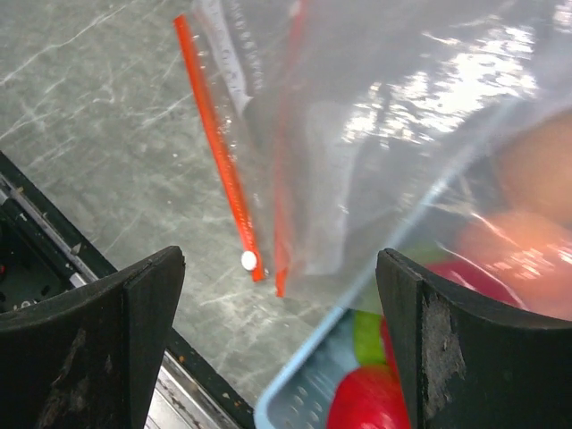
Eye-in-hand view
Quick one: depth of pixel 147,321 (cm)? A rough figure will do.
11
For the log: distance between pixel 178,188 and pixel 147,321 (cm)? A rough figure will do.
23
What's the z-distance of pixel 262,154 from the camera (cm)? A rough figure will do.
31
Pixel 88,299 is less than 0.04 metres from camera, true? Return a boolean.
false
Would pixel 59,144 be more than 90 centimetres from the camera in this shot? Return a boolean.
false
